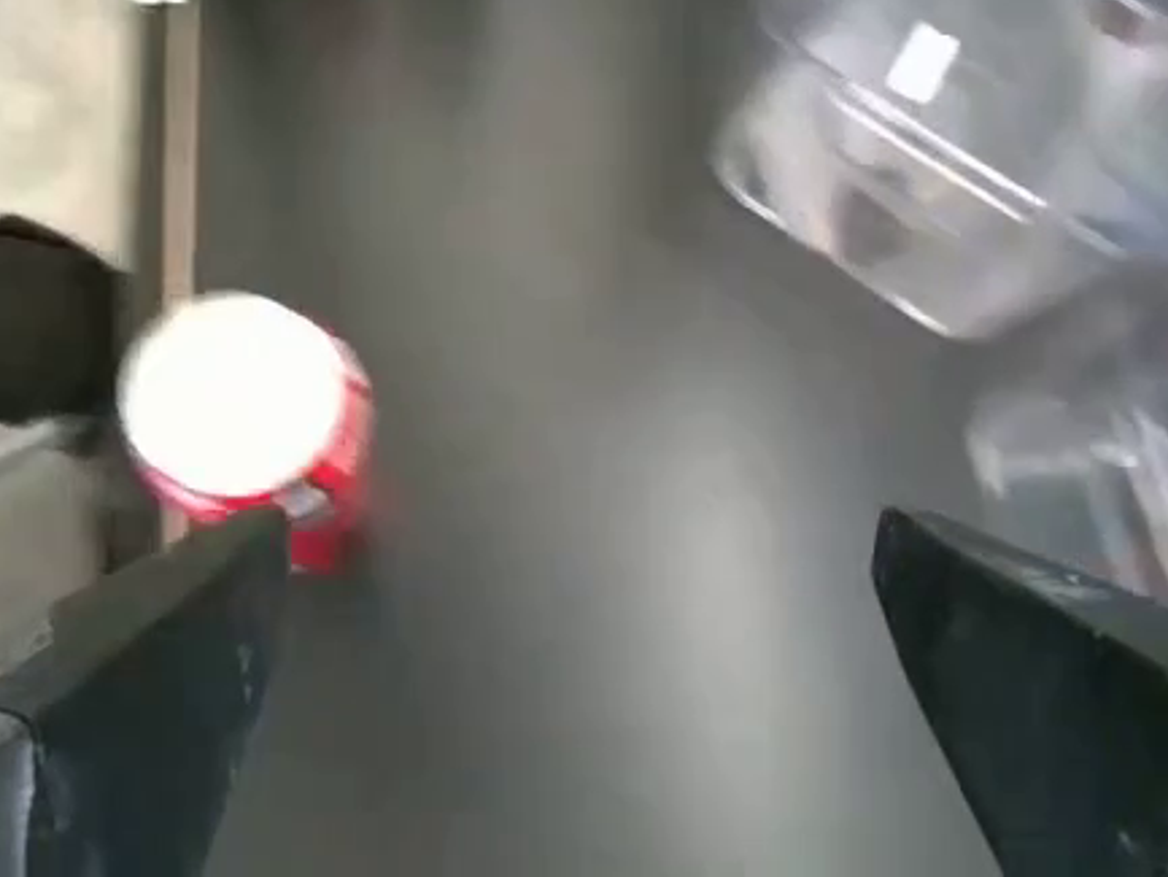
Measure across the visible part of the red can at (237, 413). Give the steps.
Physical span ≈ 6.9 cm
Edge pixels: (125, 362), (363, 471)
Apparent span = √((363 − 125)² + (471 − 362)²) = 262 px
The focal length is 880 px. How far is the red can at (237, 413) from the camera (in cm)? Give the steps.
Depth = focal length × physical span / apparent span = 880 × 6.9 / 262 = 23.2 cm
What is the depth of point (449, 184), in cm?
39.5
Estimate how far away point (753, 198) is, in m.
0.399
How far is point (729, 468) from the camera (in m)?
0.359
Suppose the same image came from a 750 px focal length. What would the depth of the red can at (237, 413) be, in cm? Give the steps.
Depth = focal length × physical span / apparent span = 750 × 6.9 / 262 = 19.8 cm
